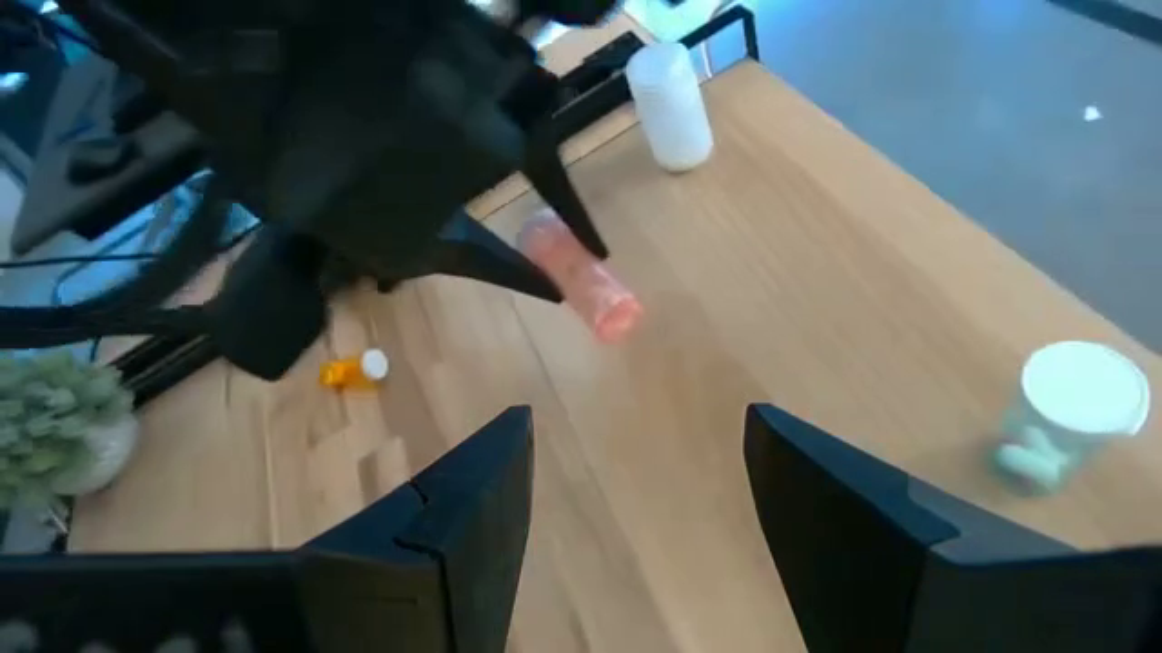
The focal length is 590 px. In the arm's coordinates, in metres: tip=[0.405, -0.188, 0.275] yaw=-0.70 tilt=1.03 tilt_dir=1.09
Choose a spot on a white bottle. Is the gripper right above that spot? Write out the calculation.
White bottle: at (670, 106)
Going straight down, the gripper lands at: (752, 582)
Error right in the image ~ 0.000 m
Error up in the image ~ 0.212 m
Image right, in the arm's axes = (cos(yaw), sin(yaw)) = (cos(-0.70), sin(-0.70)) = (0.765, -0.644)
Image up, in the arm's axes = (-sin(yaw), cos(yaw)) = (0.644, 0.765)
Move = error right * image right + error up * image up = 0.000 * (0.765, -0.644) + 0.212 * (0.644, 0.765) = (0.137, 0.162) m
Target = tip + move = (0.405, -0.188) + (0.137, 0.162) = (0.542, -0.026) m
Distance to move = sqrt(0.137**2 + 0.162**2) = 0.212 m
Lined up (within 0.02 m)? 0.212 >= 0.02, so no
